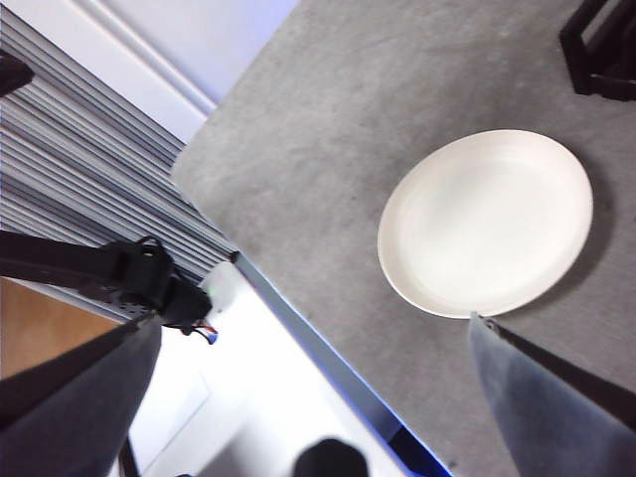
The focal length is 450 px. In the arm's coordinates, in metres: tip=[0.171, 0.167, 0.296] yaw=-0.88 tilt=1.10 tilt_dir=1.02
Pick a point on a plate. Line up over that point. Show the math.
Plate: at (484, 226)
Spot straight below the gripper: (530, 470)
Gap right in the picture ≈ 0.013 m, after correcting for the viewing angle (in raw pixels, the point is left of the landing spot)
Gap up in the picture ≈ 0.211 m
Picture right, in the arm's axes = (cos(yaw), sin(yaw)) = (cos(-0.88), sin(-0.88)) = (0.637, -0.771)
Picture up, in the arm's axes = (-sin(yaw), cos(yaw)) = (0.771, 0.637)
Move = gap right * picture right + gap up * picture up = 0.013 * (0.637, -0.771) + 0.211 * (0.771, 0.637) = (0.171, 0.124) m
Goal = tip + move = (0.171, 0.167) + (0.171, 0.124) = (0.342, 0.291) m
Length of the move = sqrt(0.171^2 + 0.124^2) = 0.211 m
Lined up before the move (within 0.02 m)? 0.211 >= 0.02, so no
